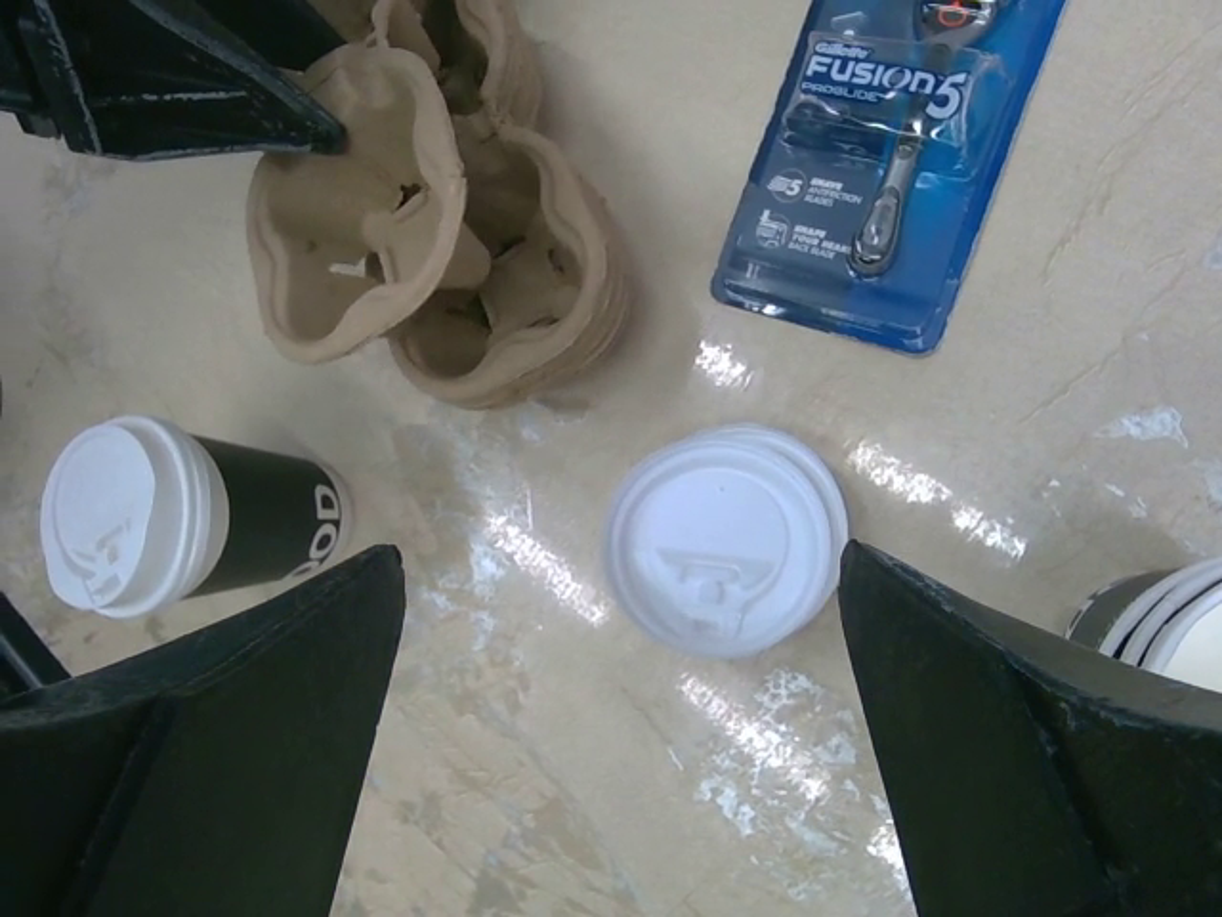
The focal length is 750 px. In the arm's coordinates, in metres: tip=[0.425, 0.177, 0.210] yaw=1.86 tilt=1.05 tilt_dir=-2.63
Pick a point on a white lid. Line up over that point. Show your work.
White lid: pixel (134, 497)
Where the gripper would land: (768, 565)
Error right in the image: about -0.241 m
Error up in the image: about 0.026 m
Image right, in the arm's axes = (cos(yaw), sin(yaw)) = (cos(1.86), sin(1.86)) = (-0.285, 0.958)
Image up, in the arm's axes = (-sin(yaw), cos(yaw)) = (-0.958, -0.285)
Move = error right * image right + error up * image up = -0.241 * (-0.285, 0.958) + 0.026 * (-0.958, -0.285) = (0.044, -0.238) m
New position = tip + move = (0.425, 0.177) + (0.044, -0.238) = (0.469, -0.061) m
Length of the move = sqrt(0.044^2 + (-0.238)^2) = 0.242 m
Lined up before moving (within 0.02 m)? 0.242 >= 0.02, so no
